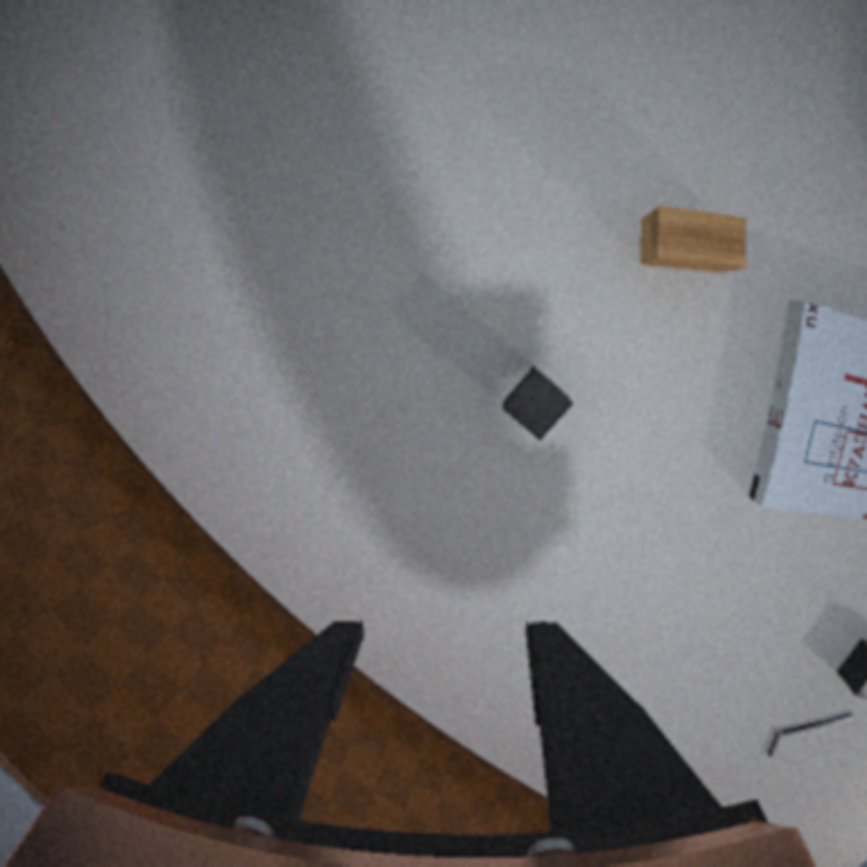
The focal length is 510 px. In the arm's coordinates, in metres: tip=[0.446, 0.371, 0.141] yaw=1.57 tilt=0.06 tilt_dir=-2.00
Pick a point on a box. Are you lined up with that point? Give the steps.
Box: at (838, 414)
Going straight down, the gripper lands at: (489, 430)
Offset right in the image ≈ 0.215 m
Offset up in the image ≈ 0.014 m
Image right, in the arm's axes = (cos(yaw), sin(yaw)) = (cos(1.57), sin(1.57)) = (0.001, 1.000)
Image up, in the arm's axes = (-sin(yaw), cos(yaw)) = (-1.000, 0.001)
Move = offset right × image right + offset up × image up = 0.215 × (0.001, 1.000) + 0.014 × (-1.000, 0.001) = (-0.014, 0.215) m
Goal = tip + move = (0.446, 0.371) + (-0.014, 0.215) = (0.432, 0.586) m
Length of the move = √((-0.014)² + 0.215²) = 0.215 m
Lined up (within 0.02 m)? 0.215 ≥ 0.02, so no
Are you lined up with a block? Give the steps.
Block: at (536, 403)
Going straight down, the gripper lands at: (489, 430)
Offset right in the image ≈ 0.026 m
Offset up in the image ≈ 0.021 m
Image right, in the arm's axes = (cos(yaw), sin(yaw)) = (cos(1.57), sin(1.57)) = (0.001, 1.000)
Image up, in the arm's axes = (-sin(yaw), cos(yaw)) = (-1.000, 0.001)
Move = offset right × image right + offset up × image up = 0.026 × (0.001, 1.000) + 0.021 × (-1.000, 0.001) = (-0.021, 0.026) m
Goal = tip + move = (0.446, 0.371) + (-0.021, 0.026) = (0.425, 0.397) m
Length of the move = √((-0.021)² + 0.026²) = 0.033 m
Lined up (within 0.02 m)? 0.033 ≥ 0.02, so no
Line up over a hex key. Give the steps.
Hex key: at (804, 728)
Going straight down, the gripper lands at: (489, 430)
Offset right in the image ≈ 0.274 m
Offset up in the image ≈ -0.268 m
Image right, in the arm's axes = (cos(yaw), sin(yaw)) = (cos(1.57), sin(1.57)) = (0.001, 1.000)
Image up, in the arm's axes = (-sin(yaw), cos(yaw)) = (-1.000, 0.001)
Move = offset right × image right + offset up × image up = 0.274 × (0.001, 1.000) + (-0.268) × (-1.000, 0.001) = (0.268, 0.274) m
Goal = tip + move = (0.446, 0.371) + (0.268, 0.274) = (0.714, 0.645) m
Length of the move = √(0.268² + 0.274²) = 0.383 m
Lined up before moving (within 0.02 m)? 0.383 ≥ 0.02, so no
